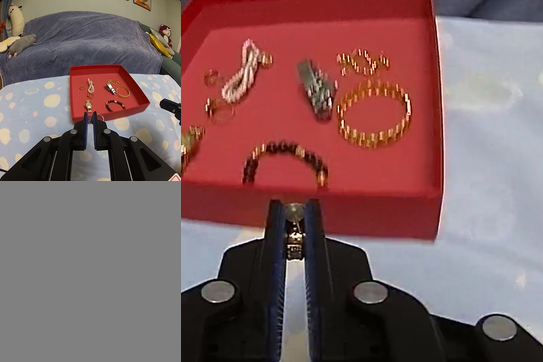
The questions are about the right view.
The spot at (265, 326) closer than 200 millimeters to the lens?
yes
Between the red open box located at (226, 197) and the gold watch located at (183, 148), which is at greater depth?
Farther: the gold watch
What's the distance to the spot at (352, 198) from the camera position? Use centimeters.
21.4 centimeters, roughly.
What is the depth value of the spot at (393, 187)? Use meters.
The camera is 0.269 meters from the spot at (393, 187).
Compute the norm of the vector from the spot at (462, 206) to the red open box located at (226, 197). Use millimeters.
That's roughly 143 millimeters.
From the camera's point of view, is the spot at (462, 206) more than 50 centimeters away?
no
